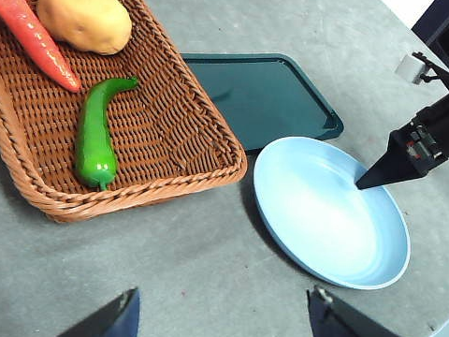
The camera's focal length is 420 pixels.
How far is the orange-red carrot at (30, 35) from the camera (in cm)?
37.5
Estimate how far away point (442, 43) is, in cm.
41.2
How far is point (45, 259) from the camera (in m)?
0.32
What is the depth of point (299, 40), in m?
0.71
